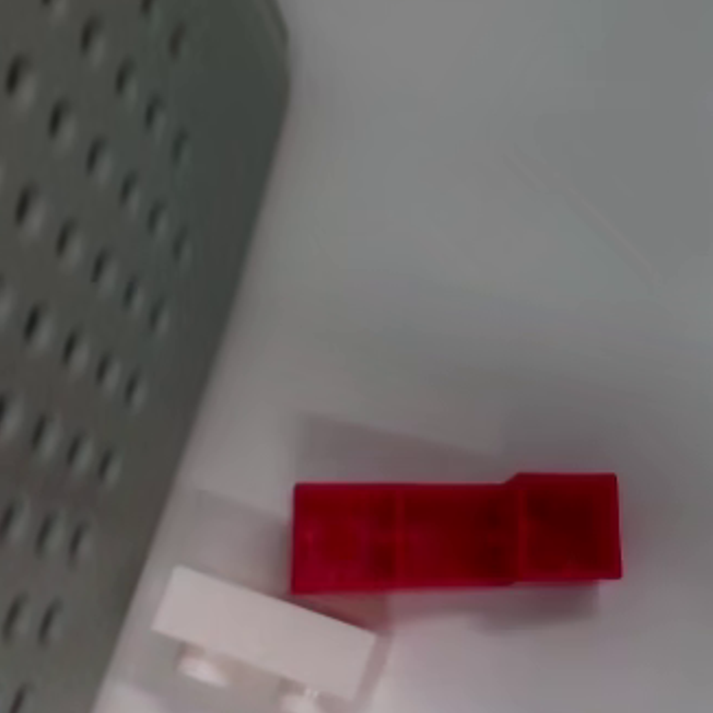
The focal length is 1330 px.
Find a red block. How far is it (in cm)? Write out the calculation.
Pixel: (456, 534)
Edge pixels: (292, 540), (620, 527)
Apparent size = √((620 − 292)² + (540 − 527)²) = 328 px
Real size ≈ 4.7 cm
Depth = focal length × real size ÷ apparent size = 1330 × 4.7 ÷ 328 = 19.1 cm
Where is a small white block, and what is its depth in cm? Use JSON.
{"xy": [267, 655], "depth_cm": 18.5}
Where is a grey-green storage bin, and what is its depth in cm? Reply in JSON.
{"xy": [33, 267], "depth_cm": 14.3}
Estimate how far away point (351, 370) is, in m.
0.211
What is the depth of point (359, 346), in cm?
21.2
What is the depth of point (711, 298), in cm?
21.2
